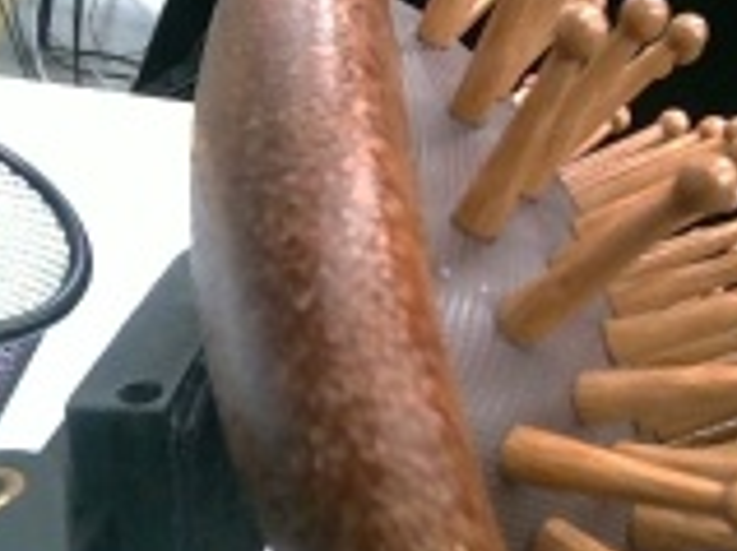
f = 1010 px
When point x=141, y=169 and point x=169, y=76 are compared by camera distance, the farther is point x=169, y=76.
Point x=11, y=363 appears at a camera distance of 24 cm.
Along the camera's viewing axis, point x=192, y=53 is 153 cm out.
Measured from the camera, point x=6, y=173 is 27 cm away.
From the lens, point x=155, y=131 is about 58 cm away.
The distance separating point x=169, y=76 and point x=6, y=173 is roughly 133 cm.
